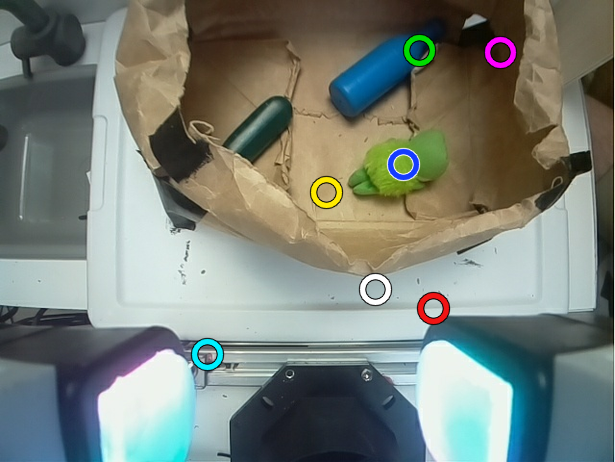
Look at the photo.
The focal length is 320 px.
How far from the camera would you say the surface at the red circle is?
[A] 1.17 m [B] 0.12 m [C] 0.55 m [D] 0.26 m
[D] 0.26 m
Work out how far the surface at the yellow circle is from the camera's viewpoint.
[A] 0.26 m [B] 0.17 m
[A] 0.26 m
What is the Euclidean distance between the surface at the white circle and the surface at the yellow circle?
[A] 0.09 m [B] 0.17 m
[A] 0.09 m
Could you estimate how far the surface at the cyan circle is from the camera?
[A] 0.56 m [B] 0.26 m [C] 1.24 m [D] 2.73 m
[B] 0.26 m
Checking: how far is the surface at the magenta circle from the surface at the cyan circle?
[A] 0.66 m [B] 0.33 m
[B] 0.33 m
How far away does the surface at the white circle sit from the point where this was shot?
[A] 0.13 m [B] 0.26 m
[B] 0.26 m
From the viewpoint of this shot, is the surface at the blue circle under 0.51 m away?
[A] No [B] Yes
[B] Yes
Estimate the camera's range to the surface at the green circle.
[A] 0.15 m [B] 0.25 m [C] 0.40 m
[B] 0.25 m
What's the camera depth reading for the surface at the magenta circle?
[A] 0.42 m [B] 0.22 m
[B] 0.22 m
